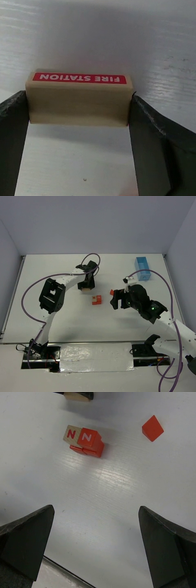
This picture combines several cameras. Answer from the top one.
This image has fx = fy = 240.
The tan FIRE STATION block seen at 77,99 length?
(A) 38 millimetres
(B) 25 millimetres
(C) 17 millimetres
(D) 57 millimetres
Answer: D
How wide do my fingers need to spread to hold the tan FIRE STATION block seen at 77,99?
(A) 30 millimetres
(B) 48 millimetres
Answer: A
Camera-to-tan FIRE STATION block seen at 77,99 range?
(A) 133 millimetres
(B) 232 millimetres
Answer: A
